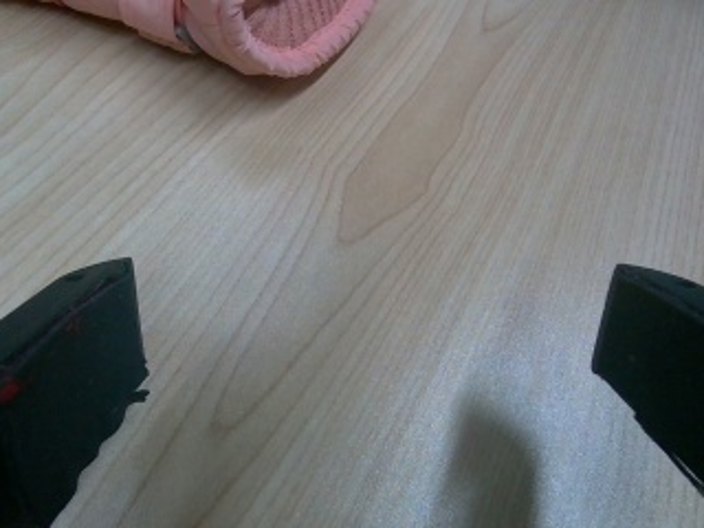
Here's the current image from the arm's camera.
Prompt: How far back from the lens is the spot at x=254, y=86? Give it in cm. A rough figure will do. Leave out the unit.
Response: 17

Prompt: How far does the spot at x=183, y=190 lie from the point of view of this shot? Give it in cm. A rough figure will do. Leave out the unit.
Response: 14

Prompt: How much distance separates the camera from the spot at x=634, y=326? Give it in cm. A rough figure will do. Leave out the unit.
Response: 8

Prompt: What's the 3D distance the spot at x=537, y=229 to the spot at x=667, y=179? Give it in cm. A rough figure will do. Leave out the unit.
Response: 6

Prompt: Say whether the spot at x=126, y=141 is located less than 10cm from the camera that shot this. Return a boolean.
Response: False

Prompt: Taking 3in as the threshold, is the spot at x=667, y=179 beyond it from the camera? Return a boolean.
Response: True

